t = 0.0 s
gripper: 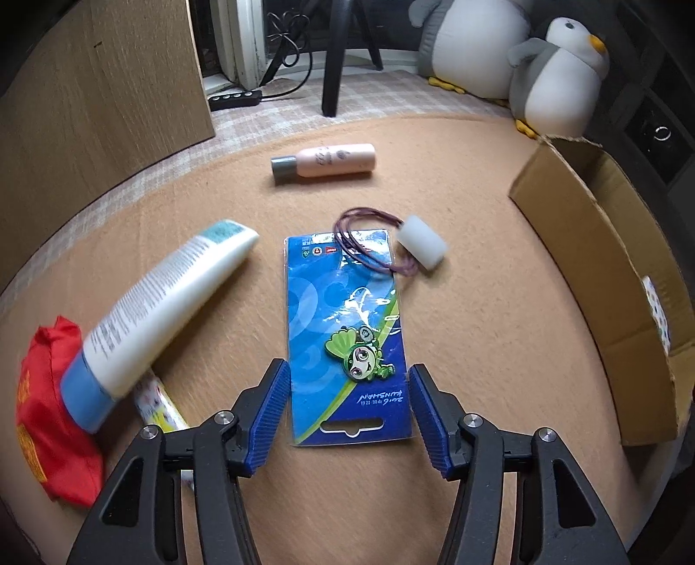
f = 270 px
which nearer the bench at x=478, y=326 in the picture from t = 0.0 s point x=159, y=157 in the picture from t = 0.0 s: bench at x=478, y=326 in the picture from t = 0.0 s
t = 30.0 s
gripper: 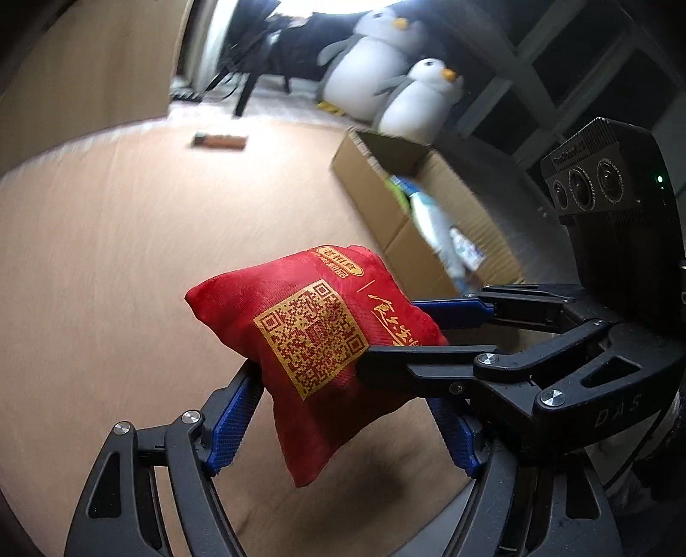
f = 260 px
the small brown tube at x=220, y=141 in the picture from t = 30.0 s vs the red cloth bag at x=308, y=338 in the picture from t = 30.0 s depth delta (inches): 7
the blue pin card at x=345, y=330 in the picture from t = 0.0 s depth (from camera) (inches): 5
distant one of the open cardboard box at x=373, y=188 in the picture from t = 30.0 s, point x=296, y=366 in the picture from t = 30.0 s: open cardboard box at x=373, y=188 in the picture from t = 30.0 s
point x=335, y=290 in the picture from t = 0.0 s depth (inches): 5
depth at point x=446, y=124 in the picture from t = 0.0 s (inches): 9
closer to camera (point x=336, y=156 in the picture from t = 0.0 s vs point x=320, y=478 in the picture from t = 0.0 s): point x=320, y=478 in the picture from t = 0.0 s
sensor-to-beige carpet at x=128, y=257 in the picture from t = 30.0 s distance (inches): 7
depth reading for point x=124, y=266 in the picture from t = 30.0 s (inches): 6
